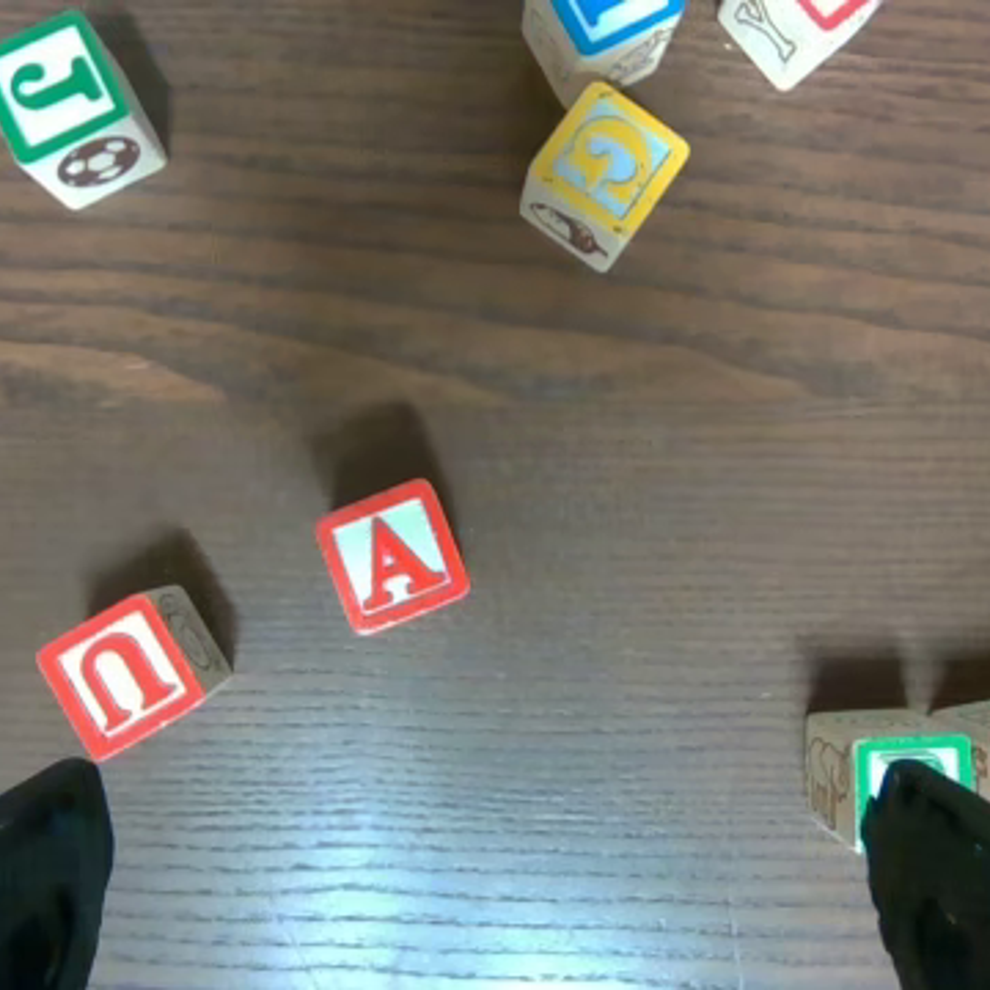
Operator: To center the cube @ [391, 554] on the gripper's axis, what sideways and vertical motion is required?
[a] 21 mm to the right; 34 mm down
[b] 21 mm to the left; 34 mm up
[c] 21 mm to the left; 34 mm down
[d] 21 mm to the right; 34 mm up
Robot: c
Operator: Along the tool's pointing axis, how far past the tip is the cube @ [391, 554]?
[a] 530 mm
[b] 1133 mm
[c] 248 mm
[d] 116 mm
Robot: d
